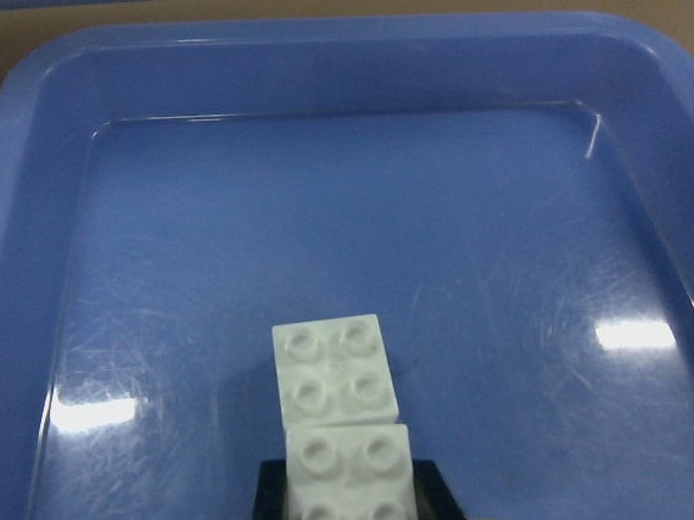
the free block at column 332, row 372 aperture needed ... 1.2 inches
range the held block at column 351, row 501 to the free block at column 332, row 372 ... 1.4 inches
